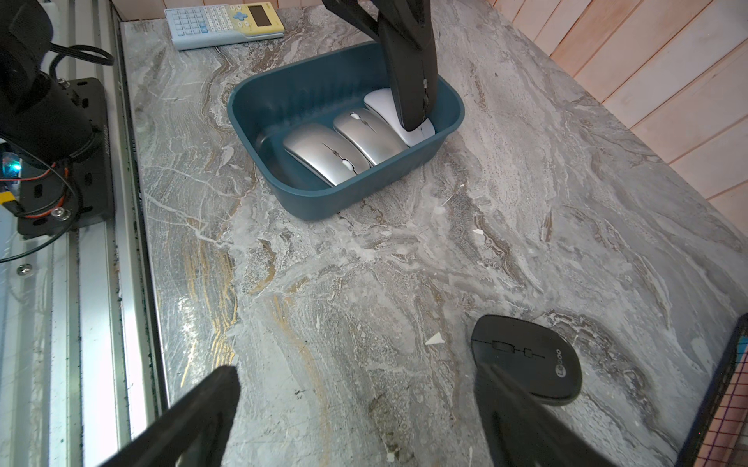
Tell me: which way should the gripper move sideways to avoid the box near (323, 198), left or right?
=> Right.
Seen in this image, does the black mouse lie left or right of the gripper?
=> Right.
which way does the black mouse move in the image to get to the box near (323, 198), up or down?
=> Up.
